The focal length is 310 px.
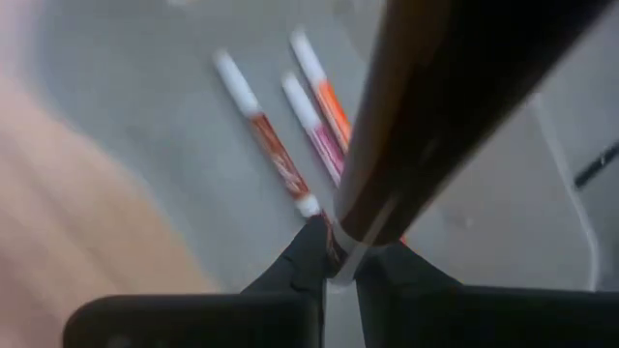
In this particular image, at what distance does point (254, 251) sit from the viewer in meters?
0.169

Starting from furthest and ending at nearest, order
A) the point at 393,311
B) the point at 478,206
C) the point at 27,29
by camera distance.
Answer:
1. the point at 478,206
2. the point at 27,29
3. the point at 393,311

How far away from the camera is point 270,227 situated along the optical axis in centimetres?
17.1

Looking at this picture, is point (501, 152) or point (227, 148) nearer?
point (227, 148)

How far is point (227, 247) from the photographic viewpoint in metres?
0.166

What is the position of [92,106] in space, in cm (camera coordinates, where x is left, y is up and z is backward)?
(9.9, 3.2, -14.3)

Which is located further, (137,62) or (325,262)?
(137,62)

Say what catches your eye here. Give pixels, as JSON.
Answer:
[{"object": "white band", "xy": [353, 253]}, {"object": "dark-barrelled marker", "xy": [435, 107]}]

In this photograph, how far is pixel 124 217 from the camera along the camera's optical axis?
14.9cm

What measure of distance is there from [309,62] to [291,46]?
1.3cm

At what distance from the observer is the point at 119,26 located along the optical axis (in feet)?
0.480

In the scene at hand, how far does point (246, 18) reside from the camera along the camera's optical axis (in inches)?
6.56

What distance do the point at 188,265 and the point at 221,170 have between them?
0.168 ft

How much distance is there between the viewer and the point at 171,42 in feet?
0.507

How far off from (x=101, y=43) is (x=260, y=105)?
0.257 ft

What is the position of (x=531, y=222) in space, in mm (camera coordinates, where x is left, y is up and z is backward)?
(-158, -33, -218)

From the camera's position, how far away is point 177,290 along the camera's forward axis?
15.8 centimetres

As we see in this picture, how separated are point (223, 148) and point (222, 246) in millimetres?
52
